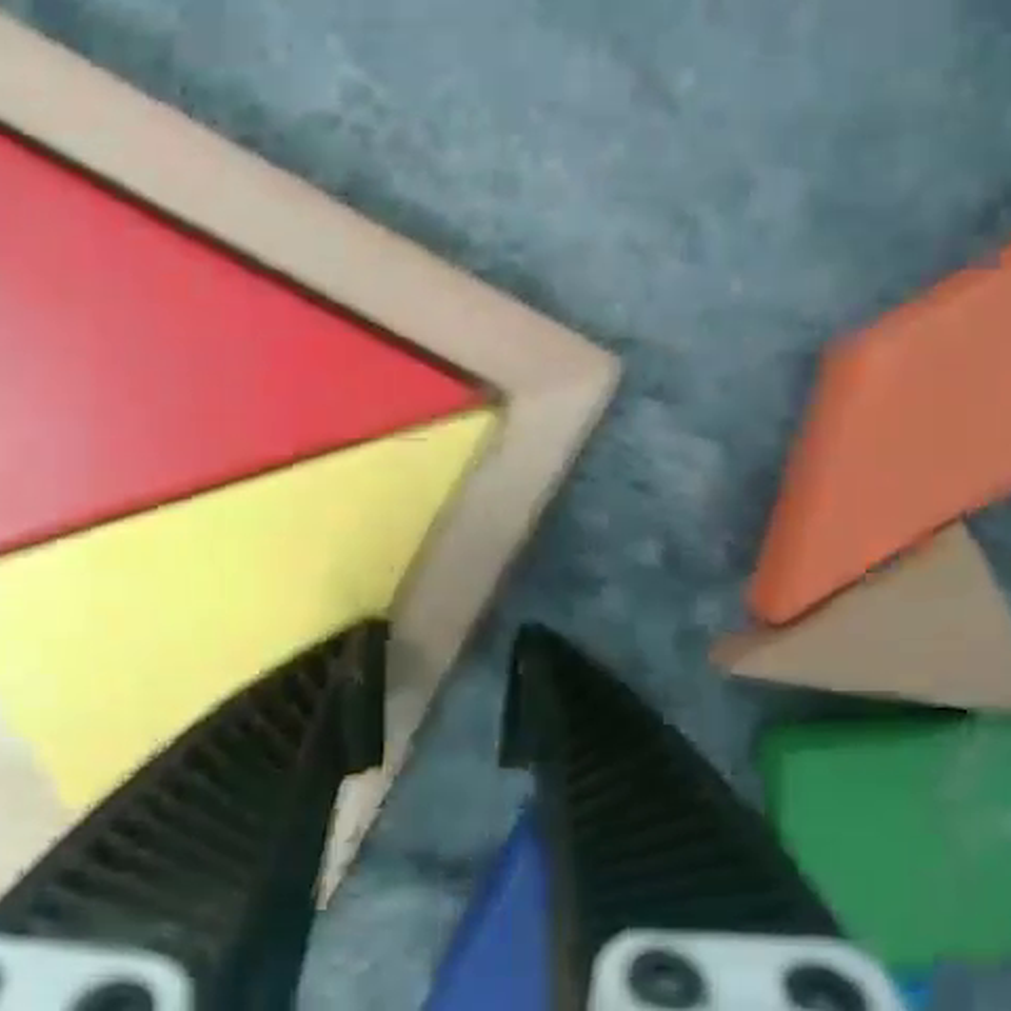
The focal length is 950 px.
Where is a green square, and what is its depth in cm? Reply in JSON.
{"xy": [913, 816], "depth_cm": 12.5}
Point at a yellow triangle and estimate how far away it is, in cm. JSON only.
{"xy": [116, 630], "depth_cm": 12.0}
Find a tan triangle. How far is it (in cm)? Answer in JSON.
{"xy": [925, 630], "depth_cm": 11.9}
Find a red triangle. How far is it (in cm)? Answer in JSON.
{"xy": [70, 363], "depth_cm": 11.0}
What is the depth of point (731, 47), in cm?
10.9
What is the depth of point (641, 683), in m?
0.129
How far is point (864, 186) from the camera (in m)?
0.112
